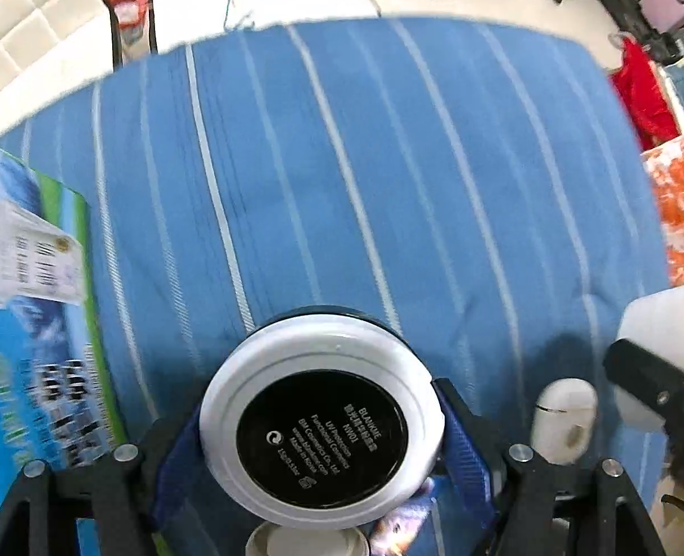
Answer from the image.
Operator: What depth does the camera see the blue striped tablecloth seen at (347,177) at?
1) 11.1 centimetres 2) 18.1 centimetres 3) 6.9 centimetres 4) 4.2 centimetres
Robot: 2
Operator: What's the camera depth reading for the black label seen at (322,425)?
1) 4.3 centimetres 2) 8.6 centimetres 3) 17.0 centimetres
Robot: 2
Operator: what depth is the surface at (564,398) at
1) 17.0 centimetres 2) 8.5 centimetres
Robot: 1
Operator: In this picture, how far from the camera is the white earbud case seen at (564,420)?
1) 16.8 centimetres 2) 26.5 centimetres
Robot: 1
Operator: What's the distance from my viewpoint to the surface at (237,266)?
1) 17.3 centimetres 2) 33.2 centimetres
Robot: 1
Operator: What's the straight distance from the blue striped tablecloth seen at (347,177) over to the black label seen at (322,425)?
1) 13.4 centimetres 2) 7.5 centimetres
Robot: 1
